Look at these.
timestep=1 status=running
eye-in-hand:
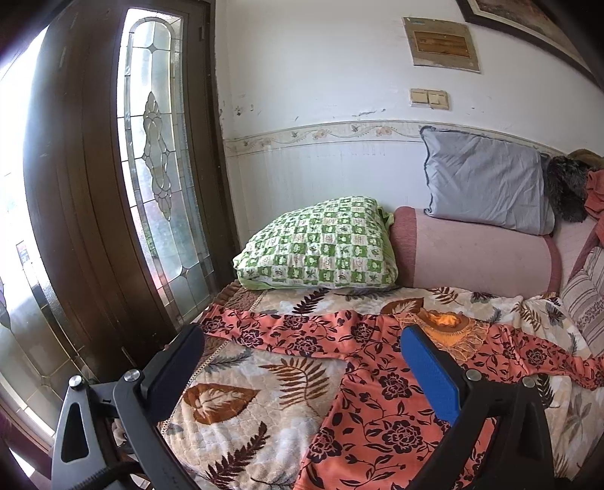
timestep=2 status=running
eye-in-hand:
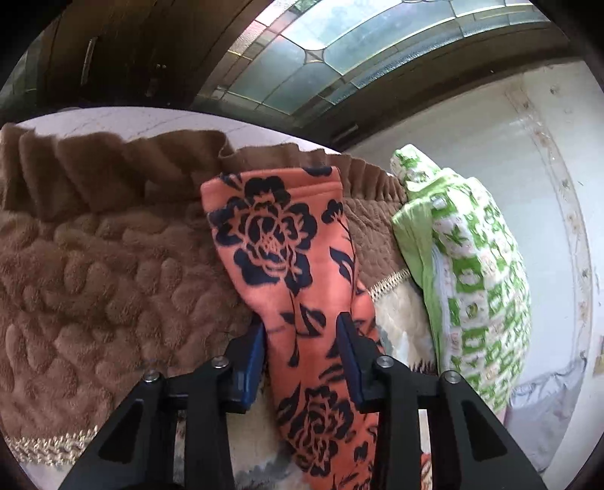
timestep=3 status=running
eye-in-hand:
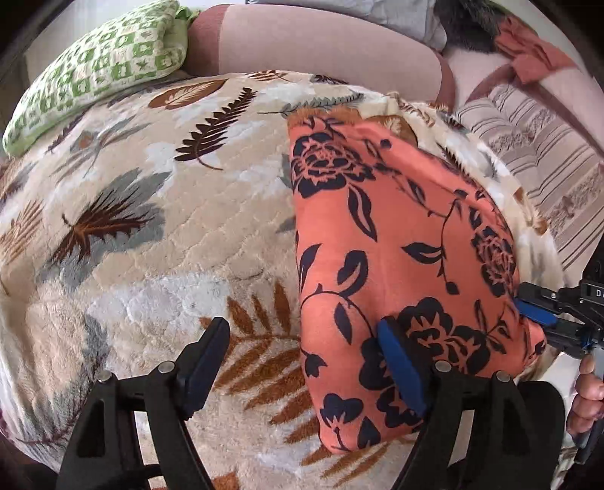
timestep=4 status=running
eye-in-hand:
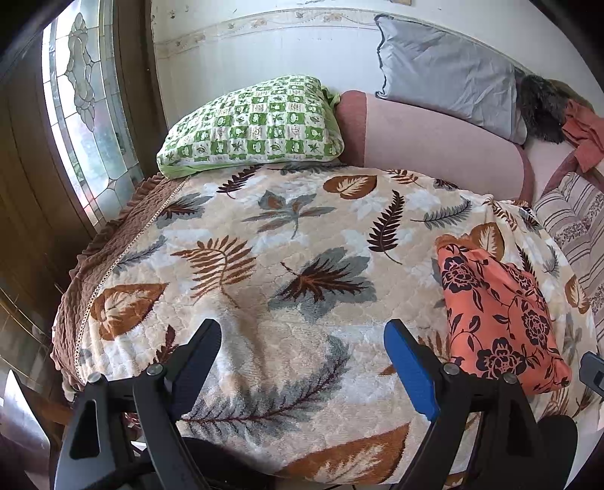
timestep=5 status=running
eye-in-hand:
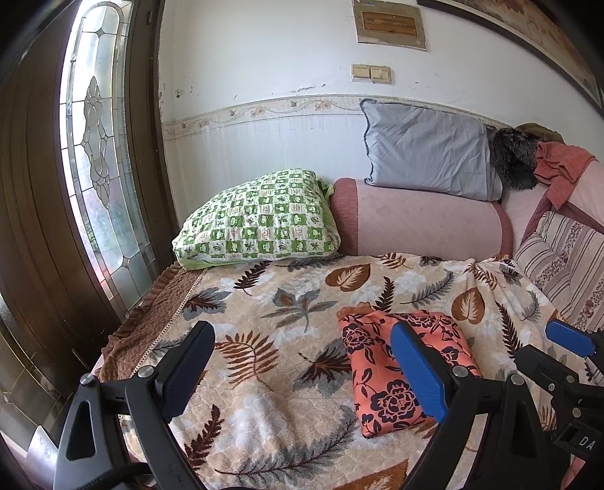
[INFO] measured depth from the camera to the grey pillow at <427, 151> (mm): 738
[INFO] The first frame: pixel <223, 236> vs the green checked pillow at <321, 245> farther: pixel <223, 236>
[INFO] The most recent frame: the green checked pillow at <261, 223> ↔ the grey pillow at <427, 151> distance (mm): 692
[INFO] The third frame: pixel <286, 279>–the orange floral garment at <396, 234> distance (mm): 80
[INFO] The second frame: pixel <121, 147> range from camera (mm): 96
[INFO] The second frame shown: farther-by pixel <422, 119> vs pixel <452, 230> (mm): 412
